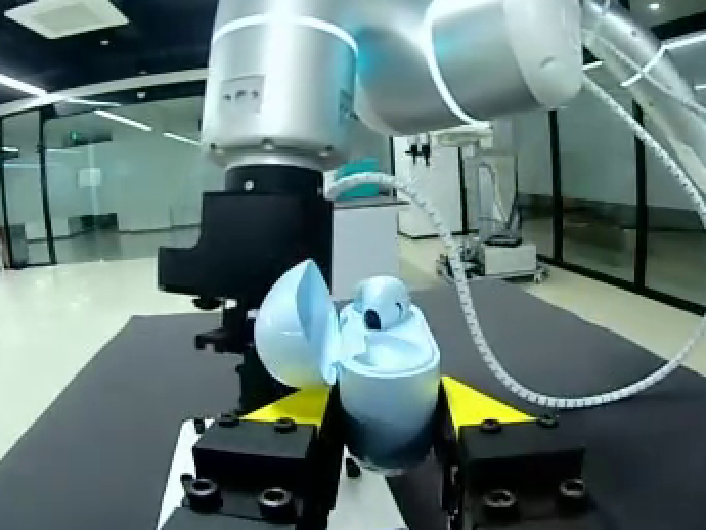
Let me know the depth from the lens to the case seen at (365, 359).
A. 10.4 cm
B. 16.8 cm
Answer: A. 10.4 cm
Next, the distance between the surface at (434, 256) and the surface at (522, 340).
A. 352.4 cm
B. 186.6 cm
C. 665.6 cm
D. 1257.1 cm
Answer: A. 352.4 cm
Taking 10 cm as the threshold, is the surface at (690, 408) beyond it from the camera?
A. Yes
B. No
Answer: A. Yes
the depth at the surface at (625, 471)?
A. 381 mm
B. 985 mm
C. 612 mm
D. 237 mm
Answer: D. 237 mm
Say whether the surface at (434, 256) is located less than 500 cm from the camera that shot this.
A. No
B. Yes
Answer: B. Yes
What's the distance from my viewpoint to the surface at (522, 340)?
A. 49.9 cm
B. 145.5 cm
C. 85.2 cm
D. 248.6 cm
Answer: A. 49.9 cm
